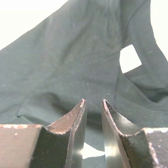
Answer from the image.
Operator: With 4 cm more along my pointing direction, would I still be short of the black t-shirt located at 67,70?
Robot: Yep.
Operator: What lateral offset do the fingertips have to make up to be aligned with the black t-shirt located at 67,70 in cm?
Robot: 4.0 cm left.
